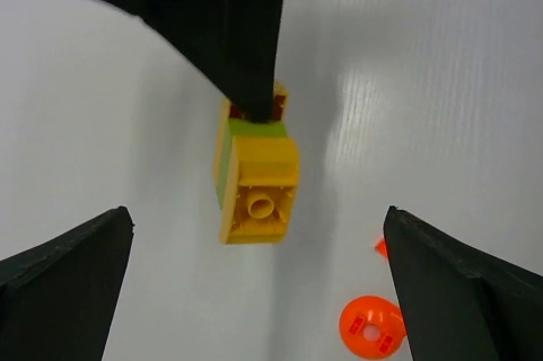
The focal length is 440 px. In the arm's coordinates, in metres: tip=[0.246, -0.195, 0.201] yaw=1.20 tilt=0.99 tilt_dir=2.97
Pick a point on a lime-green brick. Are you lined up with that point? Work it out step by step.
Lime-green brick: at (238, 128)
Spot straight below the gripper: (341, 211)
Gap right in the picture ≈ -0.032 m
Gap up in the picture ≈ 0.044 m
Picture right, in the arm's axes = (cos(yaw), sin(yaw)) = (cos(1.20), sin(1.20)) = (0.362, 0.932)
Picture up, in the arm's axes = (-sin(yaw), cos(yaw)) = (-0.932, 0.362)
Move = gap right × picture right + gap up × picture up = -0.032 × (0.362, 0.932) + 0.044 × (-0.932, 0.362) = (-0.053, -0.014) m
Goal = tip + move = (0.246, -0.195) + (-0.053, -0.014) = (0.193, -0.209) m
Distance to move = √((-0.053)² + (-0.014)²) = 0.055 m
Lined up (within 0.02 m)? 0.055 ≥ 0.02, so no
